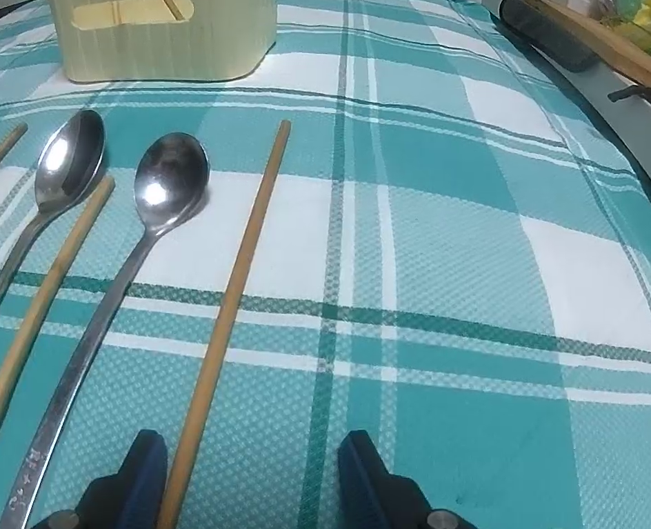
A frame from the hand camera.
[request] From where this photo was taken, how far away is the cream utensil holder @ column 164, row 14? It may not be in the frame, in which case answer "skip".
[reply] 234 millimetres
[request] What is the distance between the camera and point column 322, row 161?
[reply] 214 millimetres
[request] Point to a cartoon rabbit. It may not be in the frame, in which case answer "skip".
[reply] skip
